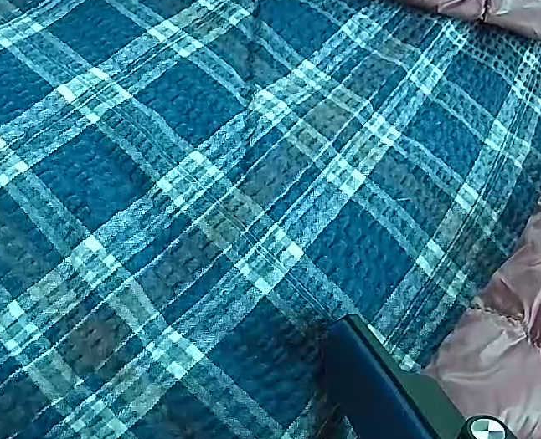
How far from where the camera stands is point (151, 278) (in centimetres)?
10.9

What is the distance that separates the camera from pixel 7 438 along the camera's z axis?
85 millimetres

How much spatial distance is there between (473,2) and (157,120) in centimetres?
13.3

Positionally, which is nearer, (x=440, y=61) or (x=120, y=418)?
(x=120, y=418)

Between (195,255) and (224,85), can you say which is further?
(224,85)

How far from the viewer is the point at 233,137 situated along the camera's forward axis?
13.2 centimetres

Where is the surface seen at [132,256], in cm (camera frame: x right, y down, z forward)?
(-3.0, 0.8, 11.1)

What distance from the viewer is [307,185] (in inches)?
5.16

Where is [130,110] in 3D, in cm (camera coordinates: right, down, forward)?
(-3.6, -2.8, 12.9)

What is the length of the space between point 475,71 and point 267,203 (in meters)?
0.101

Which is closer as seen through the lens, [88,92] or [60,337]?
[60,337]

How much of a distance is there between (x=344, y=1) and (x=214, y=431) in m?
0.145

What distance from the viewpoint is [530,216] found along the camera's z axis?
14.7 cm

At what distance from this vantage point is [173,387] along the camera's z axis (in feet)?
0.326

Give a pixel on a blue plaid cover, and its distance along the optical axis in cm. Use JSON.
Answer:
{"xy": [28, 158], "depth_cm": 11.5}

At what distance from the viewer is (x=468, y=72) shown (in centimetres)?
17.0

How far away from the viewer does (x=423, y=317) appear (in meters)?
0.122

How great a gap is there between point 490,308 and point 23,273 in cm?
10.9
